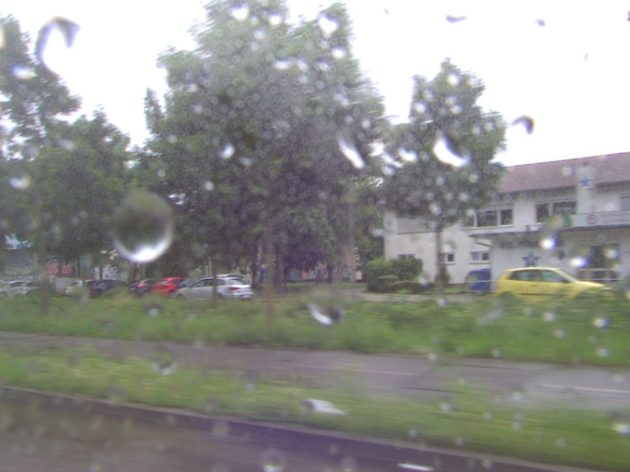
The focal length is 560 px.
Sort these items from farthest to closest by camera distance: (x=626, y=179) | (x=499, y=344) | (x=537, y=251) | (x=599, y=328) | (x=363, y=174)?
(x=626, y=179) → (x=537, y=251) → (x=363, y=174) → (x=599, y=328) → (x=499, y=344)

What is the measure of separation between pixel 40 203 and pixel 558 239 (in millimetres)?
22950

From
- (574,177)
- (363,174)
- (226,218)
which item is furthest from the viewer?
(574,177)

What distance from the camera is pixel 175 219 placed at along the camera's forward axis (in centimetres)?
2196

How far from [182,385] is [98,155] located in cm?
1306

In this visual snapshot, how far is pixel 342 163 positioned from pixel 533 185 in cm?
2976

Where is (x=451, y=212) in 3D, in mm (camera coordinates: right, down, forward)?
(4284, -708, 17816)

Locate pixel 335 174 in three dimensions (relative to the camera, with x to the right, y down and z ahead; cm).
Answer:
(43, -120, 1171)

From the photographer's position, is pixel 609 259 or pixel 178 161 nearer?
pixel 178 161

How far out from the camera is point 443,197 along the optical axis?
1735 centimetres

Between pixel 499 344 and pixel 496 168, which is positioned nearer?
pixel 499 344

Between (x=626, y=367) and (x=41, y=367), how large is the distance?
8342 mm

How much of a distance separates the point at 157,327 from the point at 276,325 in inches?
133

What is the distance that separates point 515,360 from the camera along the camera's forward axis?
27.6 feet

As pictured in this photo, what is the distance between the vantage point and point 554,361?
26.4ft

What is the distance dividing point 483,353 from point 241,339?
501 cm

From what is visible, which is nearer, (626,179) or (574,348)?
(574,348)

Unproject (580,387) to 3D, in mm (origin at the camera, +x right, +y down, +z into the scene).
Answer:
(3143, 1727, 6557)

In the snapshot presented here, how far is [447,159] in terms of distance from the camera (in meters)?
16.2

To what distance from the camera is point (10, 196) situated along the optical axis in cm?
1670

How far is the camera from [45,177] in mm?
18011

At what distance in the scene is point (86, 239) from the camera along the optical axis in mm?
29417

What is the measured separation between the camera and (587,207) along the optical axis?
32528 mm
